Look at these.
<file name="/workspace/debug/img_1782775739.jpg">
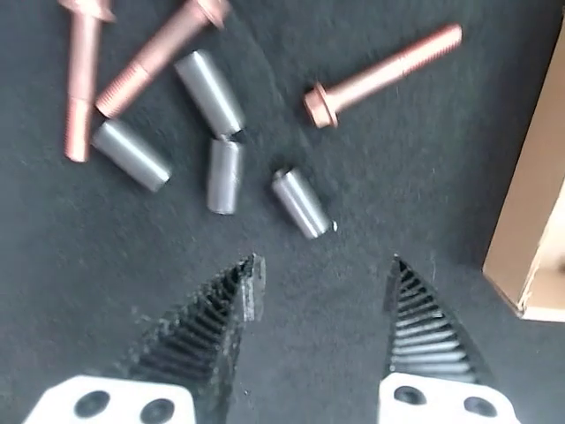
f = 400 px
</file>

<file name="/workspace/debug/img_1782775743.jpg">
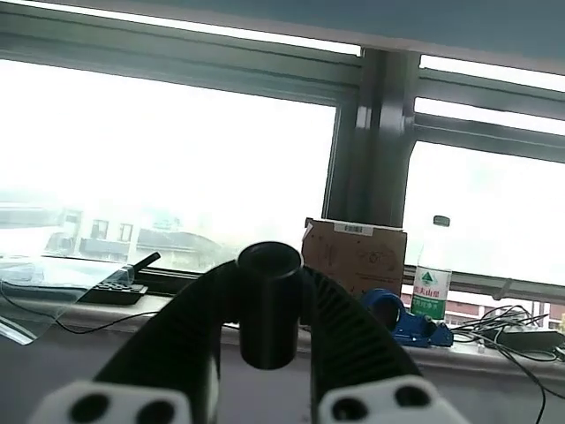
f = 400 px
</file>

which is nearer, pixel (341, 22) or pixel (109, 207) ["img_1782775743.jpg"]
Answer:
Pixel (341, 22).
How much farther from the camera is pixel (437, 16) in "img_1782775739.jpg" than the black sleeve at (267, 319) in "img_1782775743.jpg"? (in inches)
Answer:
3.0 in.
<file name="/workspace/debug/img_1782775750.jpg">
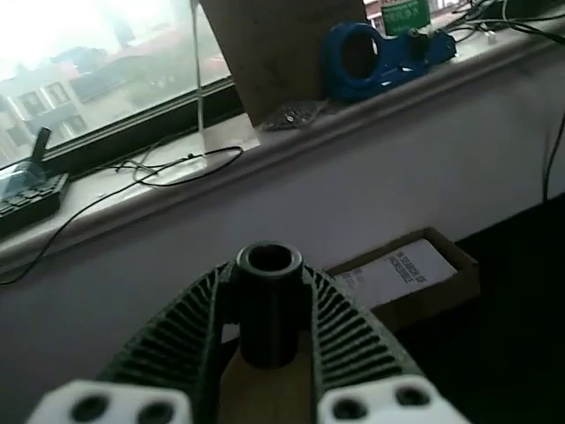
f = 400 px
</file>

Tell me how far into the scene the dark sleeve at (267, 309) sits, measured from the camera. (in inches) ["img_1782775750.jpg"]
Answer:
Around 4.8 in.
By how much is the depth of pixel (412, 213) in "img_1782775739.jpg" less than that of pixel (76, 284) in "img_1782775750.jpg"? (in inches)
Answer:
8.3 in.
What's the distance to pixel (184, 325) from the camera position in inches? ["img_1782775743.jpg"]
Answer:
Around 3.9 in.
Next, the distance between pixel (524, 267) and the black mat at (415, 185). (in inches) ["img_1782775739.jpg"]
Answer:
Around 2.7 in.
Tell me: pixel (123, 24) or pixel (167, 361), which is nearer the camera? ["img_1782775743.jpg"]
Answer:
Pixel (167, 361).
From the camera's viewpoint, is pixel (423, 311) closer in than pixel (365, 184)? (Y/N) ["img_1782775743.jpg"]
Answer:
Y.
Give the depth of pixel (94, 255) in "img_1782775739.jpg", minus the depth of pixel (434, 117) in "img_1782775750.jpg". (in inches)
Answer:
-8.6 in.
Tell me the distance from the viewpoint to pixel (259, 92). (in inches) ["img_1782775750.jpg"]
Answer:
Around 17.5 in.
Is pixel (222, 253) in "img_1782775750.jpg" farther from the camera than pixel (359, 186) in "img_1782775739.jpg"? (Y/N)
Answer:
Y.
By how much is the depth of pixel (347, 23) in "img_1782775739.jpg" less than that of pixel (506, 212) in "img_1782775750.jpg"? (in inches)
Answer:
13.3 in.
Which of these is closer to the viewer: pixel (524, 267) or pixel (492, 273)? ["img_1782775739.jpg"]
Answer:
Pixel (524, 267).
